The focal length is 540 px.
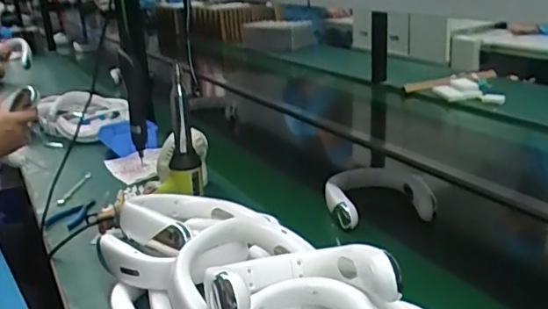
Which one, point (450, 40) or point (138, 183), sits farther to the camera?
point (450, 40)

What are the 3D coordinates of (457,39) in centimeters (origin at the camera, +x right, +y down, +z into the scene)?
(76.4, -47.6, 226.0)

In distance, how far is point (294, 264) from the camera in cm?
71.9

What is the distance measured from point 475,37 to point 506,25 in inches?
7.05

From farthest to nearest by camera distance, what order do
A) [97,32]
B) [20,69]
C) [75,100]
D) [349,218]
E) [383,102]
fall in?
[97,32] > [20,69] > [383,102] > [75,100] > [349,218]

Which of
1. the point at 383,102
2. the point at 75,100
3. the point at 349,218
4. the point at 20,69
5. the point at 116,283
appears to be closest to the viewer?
the point at 116,283

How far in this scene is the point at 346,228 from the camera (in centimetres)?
98.3

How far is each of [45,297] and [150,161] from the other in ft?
1.264

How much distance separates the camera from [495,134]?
207.9 cm

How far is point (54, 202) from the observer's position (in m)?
1.134

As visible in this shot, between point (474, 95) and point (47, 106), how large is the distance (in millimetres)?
1370

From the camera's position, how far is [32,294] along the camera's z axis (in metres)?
1.201

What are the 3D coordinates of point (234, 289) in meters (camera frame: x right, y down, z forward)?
(-0.039, 0.132, 0.531)

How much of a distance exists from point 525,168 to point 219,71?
1.502 m

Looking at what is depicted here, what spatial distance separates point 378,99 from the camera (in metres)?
2.103

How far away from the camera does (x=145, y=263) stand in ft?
2.375

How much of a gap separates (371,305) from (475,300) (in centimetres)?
34.0

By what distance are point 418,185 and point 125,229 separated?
1.821ft

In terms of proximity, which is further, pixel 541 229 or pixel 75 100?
pixel 541 229

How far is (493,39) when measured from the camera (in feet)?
7.540

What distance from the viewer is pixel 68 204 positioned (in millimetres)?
1129

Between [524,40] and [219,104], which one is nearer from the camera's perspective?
[219,104]

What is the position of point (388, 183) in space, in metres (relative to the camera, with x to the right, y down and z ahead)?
(0.246, 0.061, 1.166)
